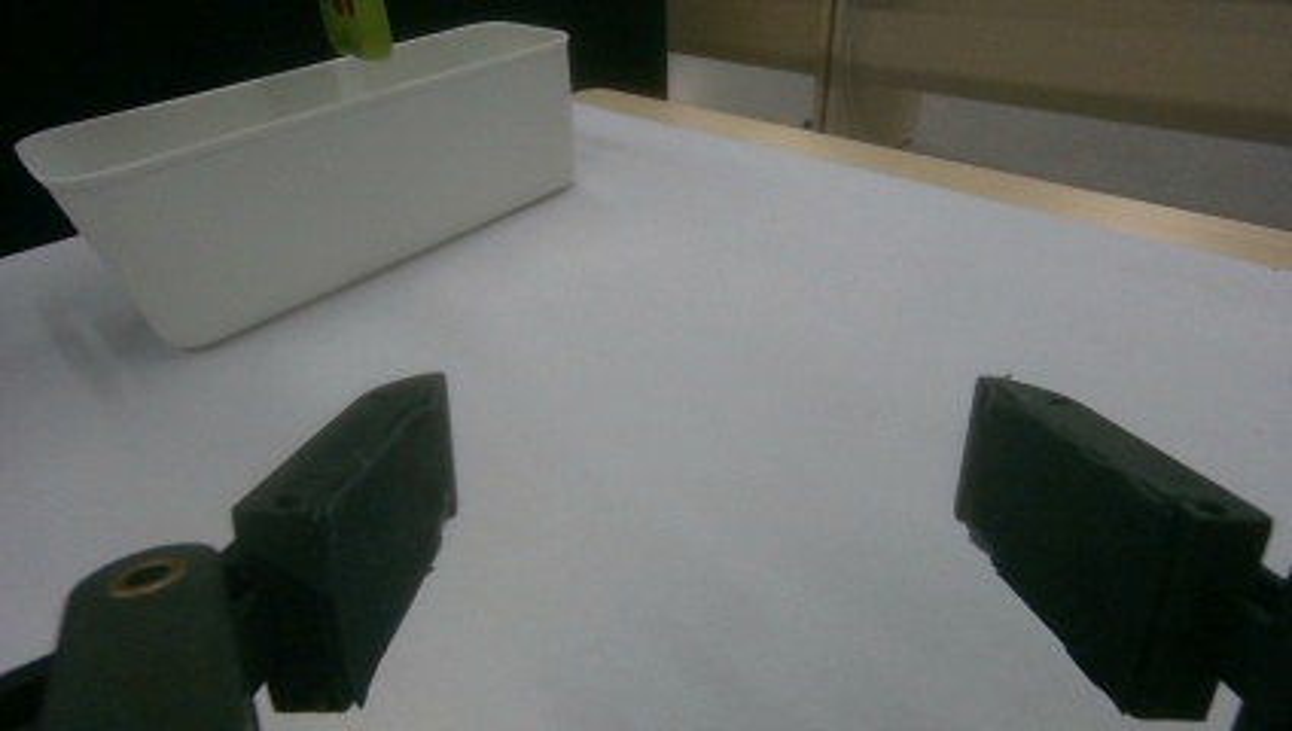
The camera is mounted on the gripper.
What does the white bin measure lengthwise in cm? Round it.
approx. 26 cm

